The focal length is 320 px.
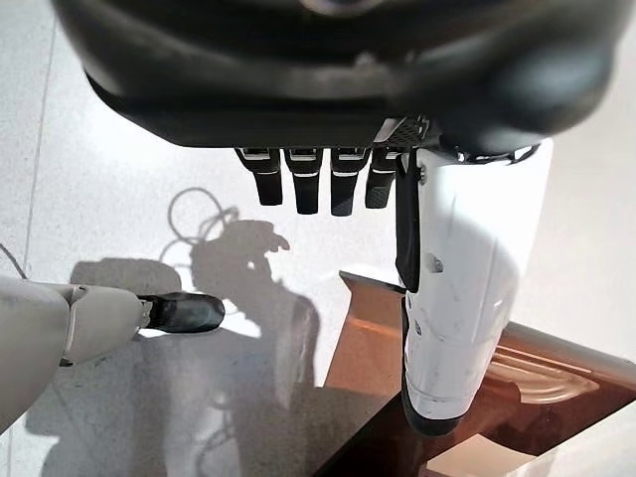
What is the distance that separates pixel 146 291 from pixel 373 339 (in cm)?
39.6

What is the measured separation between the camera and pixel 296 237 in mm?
594

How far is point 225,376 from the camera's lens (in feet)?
1.69

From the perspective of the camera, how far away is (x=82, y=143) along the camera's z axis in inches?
20.28

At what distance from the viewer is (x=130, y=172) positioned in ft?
1.73

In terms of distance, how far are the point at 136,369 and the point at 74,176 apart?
31.4cm

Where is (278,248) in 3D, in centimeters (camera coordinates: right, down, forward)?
(-8.6, 2.6, 58.0)

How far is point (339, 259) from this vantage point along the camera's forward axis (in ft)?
2.01

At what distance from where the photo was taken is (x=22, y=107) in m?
0.50

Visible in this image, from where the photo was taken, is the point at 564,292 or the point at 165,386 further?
the point at 564,292

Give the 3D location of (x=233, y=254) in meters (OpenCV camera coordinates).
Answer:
(-0.161, 0.035, 0.553)

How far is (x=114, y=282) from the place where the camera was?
0.49 metres

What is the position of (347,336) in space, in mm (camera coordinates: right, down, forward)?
(38, 186, 586)

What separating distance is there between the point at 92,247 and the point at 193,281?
6.08 inches

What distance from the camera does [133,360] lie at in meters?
0.48

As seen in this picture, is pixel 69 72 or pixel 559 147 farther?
pixel 559 147

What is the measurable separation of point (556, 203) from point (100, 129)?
39.71 inches

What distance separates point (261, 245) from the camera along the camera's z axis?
0.57m

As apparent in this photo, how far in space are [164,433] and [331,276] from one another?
353 mm

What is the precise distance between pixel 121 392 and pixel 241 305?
205 millimetres

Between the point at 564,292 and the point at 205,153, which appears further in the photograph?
the point at 564,292
